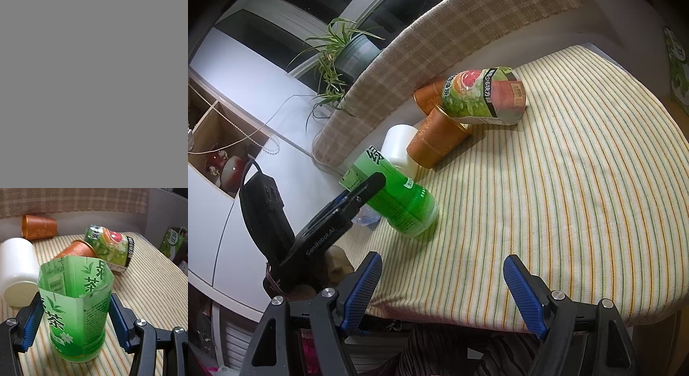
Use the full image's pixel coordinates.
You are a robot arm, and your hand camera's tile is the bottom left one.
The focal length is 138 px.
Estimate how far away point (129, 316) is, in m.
0.08
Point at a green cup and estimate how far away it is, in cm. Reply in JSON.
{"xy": [77, 309], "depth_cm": 8.7}
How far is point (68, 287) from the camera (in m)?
0.14
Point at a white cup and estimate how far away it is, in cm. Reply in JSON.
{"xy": [17, 271], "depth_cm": 16.8}
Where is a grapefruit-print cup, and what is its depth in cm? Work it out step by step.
Location: (108, 249)
Edge pixels: (84, 239), (131, 257)
Span in the image = √((131 - 84)² + (257 - 239)²) = 50 px
Actual span ≈ 9.6 cm
Depth = focal length · actual span / span in the image = 138 · 9.6 / 50 = 26.5 cm
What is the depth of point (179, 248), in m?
0.61
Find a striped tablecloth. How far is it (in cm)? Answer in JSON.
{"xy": [153, 289], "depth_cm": 26.2}
